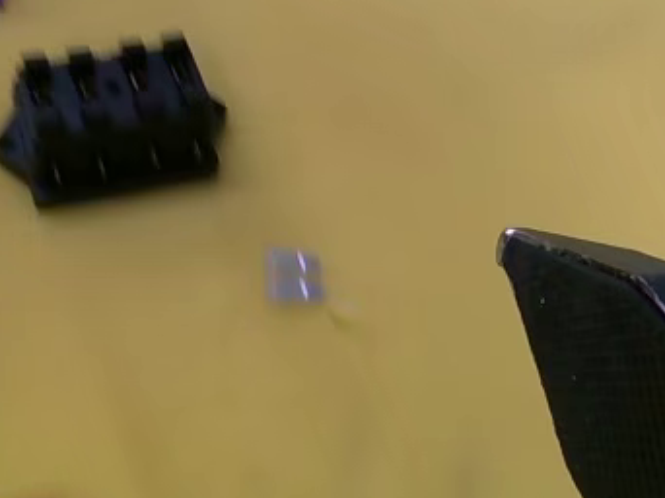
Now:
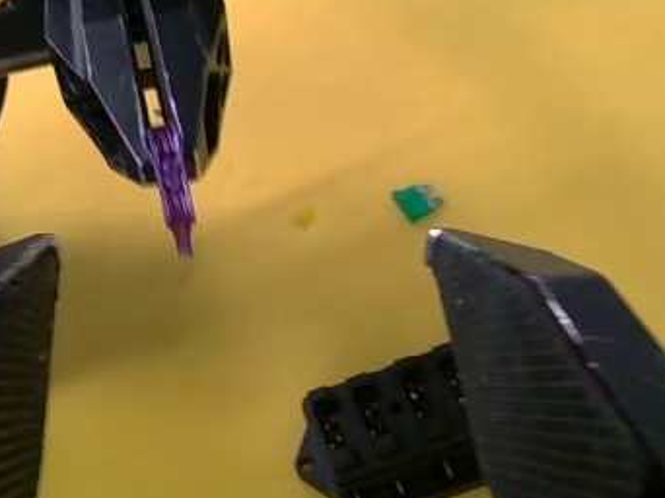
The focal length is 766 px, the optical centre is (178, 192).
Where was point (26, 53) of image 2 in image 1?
out of view
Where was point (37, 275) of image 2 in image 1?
on the gripper
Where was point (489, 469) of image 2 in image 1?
on the gripper
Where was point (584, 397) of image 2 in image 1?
on the gripper
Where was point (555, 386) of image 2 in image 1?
on the gripper
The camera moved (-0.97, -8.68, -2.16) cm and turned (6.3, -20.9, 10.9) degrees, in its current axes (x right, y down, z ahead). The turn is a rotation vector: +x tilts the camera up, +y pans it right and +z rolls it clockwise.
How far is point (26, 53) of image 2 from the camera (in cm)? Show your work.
In image 1: out of view, so can't triangulate
Estimated depth ≈ 19.2 cm
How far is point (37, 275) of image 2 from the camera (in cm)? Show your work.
In image 1: it moves with the camera, so can't triangulate
Estimated depth ≈ 8.9 cm
